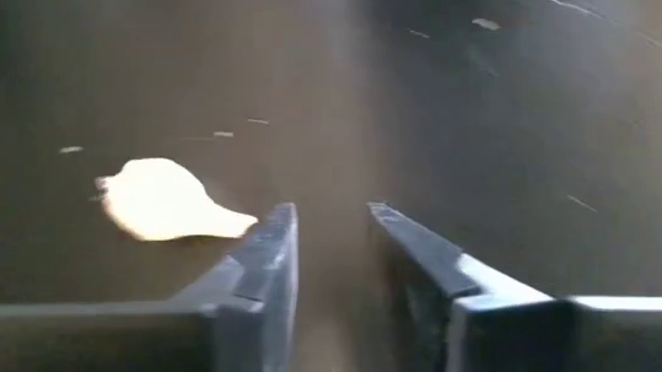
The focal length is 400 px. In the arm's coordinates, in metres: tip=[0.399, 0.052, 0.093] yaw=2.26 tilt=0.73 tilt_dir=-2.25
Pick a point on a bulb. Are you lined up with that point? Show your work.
Bulb: at (163, 200)
Where the gripper would land, going straight down: (355, 255)
Error right in the picture ≈ -0.089 m
Error up in the picture ≈ 0.024 m
Picture right, in the arm's axes = (cos(yaw), sin(yaw)) = (cos(2.26), sin(2.26)) = (-0.636, 0.772)
Picture up, in the arm's axes = (-sin(yaw), cos(yaw)) = (-0.772, -0.636)
Move = error right × picture right + error up × picture up = -0.089 × (-0.636, 0.772) + 0.024 × (-0.772, -0.636) = (0.038, -0.084) m
Goal = tip + move = (0.399, 0.052) + (0.038, -0.084) = (0.437, -0.032) m
Length of the move = √(0.038² + (-0.084)²) = 0.092 m
Lined up (within 0.02 m)? 0.092 ≥ 0.02, so no
